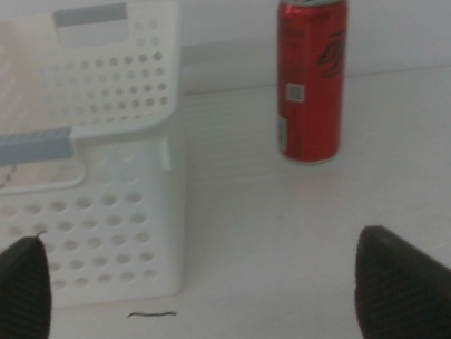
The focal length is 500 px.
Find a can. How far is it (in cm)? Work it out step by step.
Pixel: (312, 74)
Endpoints: (277, 74), (343, 74)
Apparent size = 343 - 277 = 66 px
True size ≈ 5.3 cm
Distance from the camera = focal length * true size / apparent size = 500 * 5.3 / 66 = 40.2 cm
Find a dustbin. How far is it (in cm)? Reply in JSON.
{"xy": [109, 194], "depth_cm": 27.2}
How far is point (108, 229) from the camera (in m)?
0.28
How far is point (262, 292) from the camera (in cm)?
34.1
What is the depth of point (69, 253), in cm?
29.3
